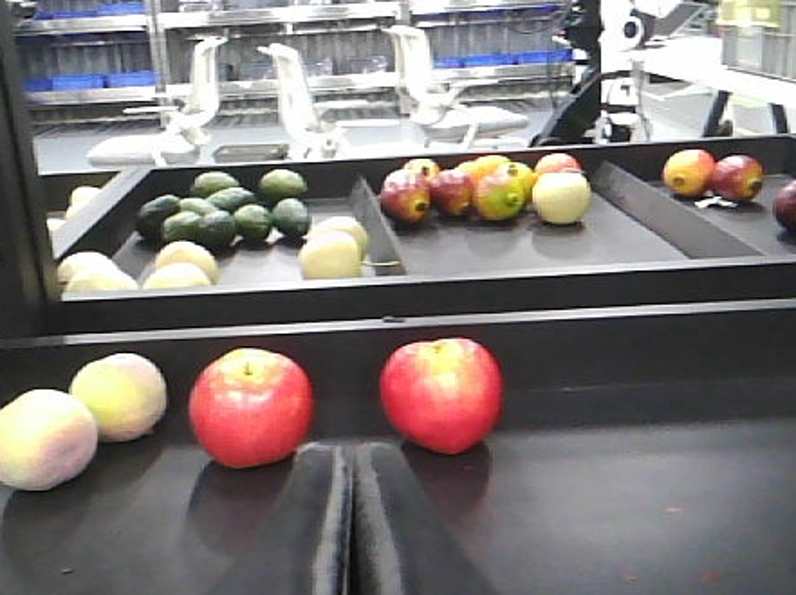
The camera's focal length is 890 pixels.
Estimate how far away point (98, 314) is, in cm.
91.4
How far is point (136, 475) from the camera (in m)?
0.722
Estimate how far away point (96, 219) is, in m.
1.255
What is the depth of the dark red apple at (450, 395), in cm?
71.1
